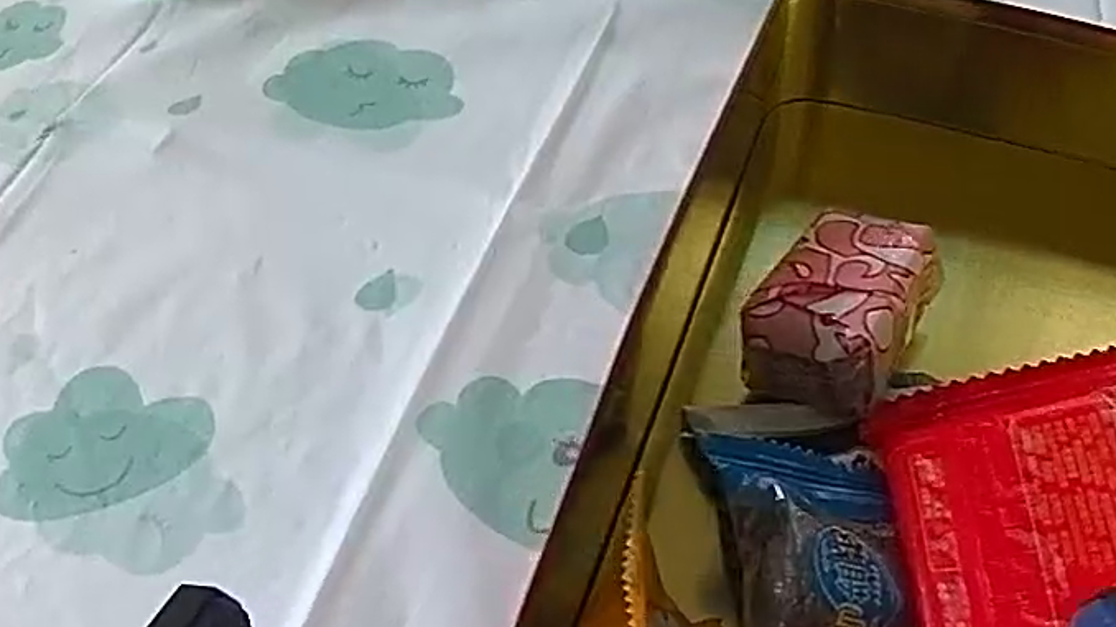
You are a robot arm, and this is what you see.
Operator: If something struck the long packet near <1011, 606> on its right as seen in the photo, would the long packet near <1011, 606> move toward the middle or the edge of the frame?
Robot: the middle
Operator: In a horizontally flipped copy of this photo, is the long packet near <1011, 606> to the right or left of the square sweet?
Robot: left
